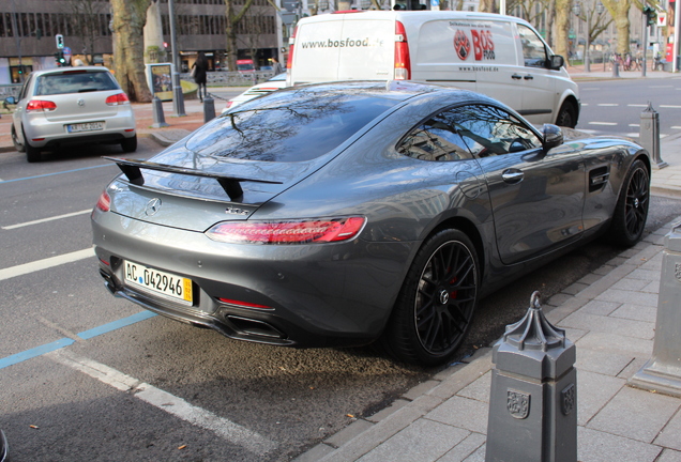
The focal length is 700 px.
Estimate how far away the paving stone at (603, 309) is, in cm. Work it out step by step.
Endpoints: (580, 309), (622, 304)
Physical size: about 26.6 cm
Apparent size = sqrt((622 - 580)^2 + (309 - 304)^2) = 42 px
Distance from the camera = focal length * physical size / apparent size = 700 * 26.6 / 42 = 443.3 cm
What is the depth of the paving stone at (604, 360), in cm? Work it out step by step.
Endpoints: (576, 350), (634, 358)
Physical size: about 29.2 cm
Apparent size = sqrt((634 - 576)^2 + (358 - 350)^2) = 59 px
Distance from the camera = focal length * physical size / apparent size = 700 * 29.2 / 59 = 346.4 cm
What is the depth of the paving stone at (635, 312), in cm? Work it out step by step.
Endpoints: (609, 314), (655, 319)
Physical size: about 28.7 cm
Apparent size = sqrt((655 - 609)^2 + (319 - 314)^2) = 46 px
Distance from the camera = focal length * physical size / apparent size = 700 * 28.7 / 46 = 436.7 cm
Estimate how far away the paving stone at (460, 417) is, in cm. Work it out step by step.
Endpoints: (425, 415), (486, 432)
Physical size: about 27.4 cm
Apparent size = sqrt((486 - 425)^2 + (432 - 415)^2) = 63 px
Distance from the camera = focal length * physical size / apparent size = 700 * 27.4 / 63 = 304.4 cm
